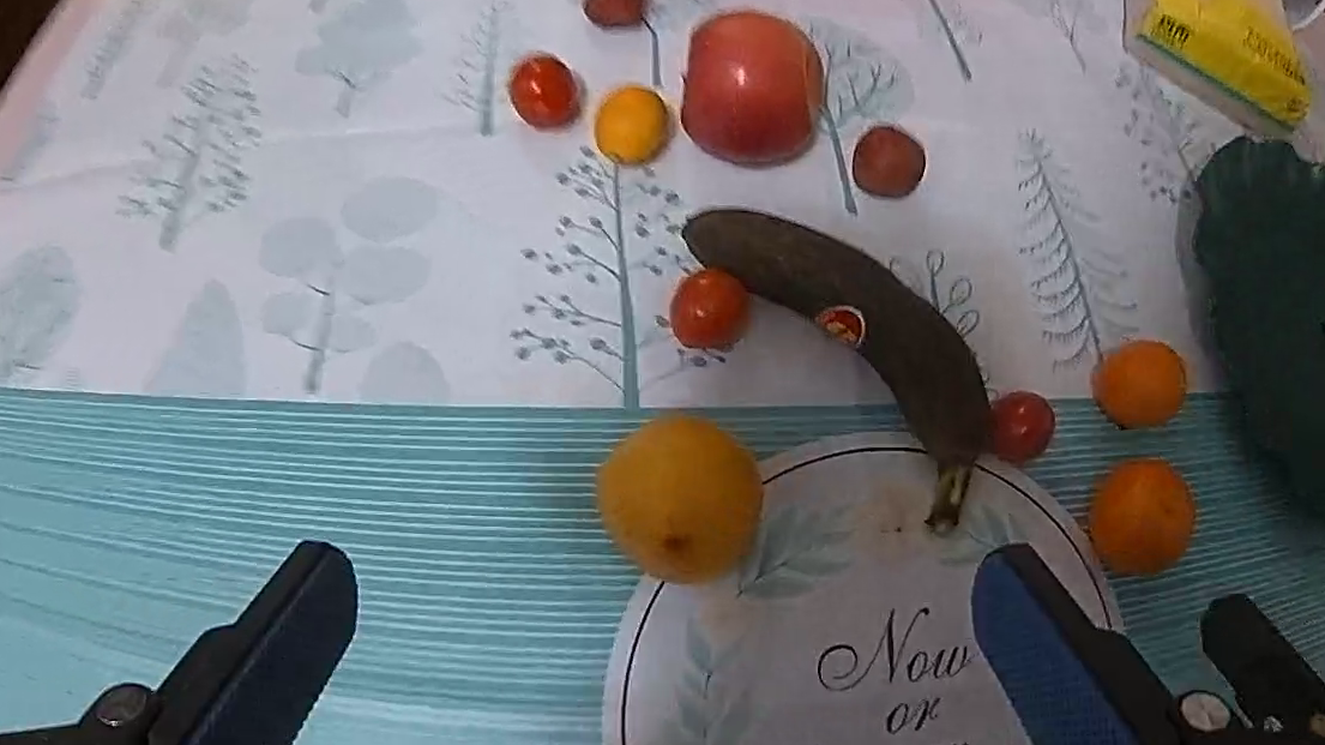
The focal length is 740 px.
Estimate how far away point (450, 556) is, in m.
0.250
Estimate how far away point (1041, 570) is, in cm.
9.6
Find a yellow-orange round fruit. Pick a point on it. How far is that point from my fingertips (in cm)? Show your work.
Where the fingertips would meet: pixel (653, 534), depth ~ 13.1 cm
Yellow-orange round fruit: pixel (678, 497), depth ~ 21.5 cm
Forward = object depth - fingertip depth = 21.5 - 13.1 = 8.4 cm
Right of the fingertips ~ 0.7 cm
Down from the fingertips ~ 1.1 cm
Distance = sqrt(forward**2 + right**2 + down**2) = sqrt(8.4**2 + 0.7**2 + 1.1**2) = 8.5 cm
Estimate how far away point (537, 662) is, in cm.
23.5
